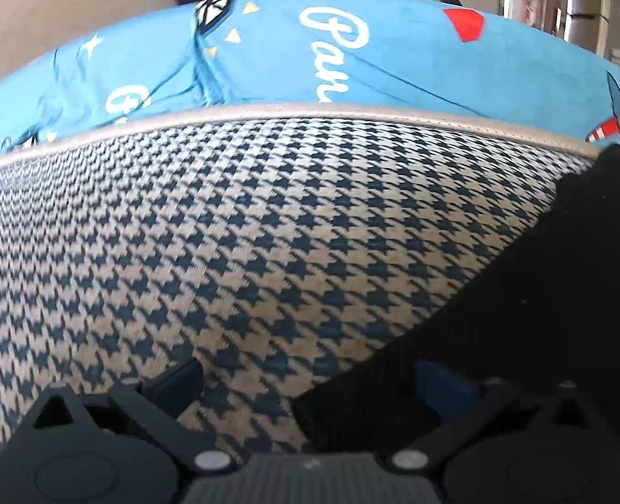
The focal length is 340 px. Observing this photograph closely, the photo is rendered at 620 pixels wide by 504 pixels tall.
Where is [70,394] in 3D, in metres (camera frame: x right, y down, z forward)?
(-0.069, 0.039, 0.070)

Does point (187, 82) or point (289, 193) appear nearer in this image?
point (289, 193)

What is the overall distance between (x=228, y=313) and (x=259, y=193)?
114 mm

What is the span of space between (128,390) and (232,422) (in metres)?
0.065

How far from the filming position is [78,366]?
149mm

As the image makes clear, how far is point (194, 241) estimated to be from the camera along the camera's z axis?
0.225m

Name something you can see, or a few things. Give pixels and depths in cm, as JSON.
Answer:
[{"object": "houndstooth cushion", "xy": [259, 252], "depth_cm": 21.6}]

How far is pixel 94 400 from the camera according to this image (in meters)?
0.073

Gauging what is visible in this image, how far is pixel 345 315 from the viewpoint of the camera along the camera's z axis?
0.177 m

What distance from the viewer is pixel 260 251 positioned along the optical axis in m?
0.216

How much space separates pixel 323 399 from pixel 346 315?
55 mm

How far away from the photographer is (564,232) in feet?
0.622

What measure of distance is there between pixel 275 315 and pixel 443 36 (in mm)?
407

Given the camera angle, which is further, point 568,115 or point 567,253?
point 568,115

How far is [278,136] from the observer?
0.333 m

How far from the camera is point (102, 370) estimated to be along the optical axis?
0.149m

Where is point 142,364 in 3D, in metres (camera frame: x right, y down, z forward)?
(-0.089, 0.057, 0.153)

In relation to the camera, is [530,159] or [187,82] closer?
[530,159]
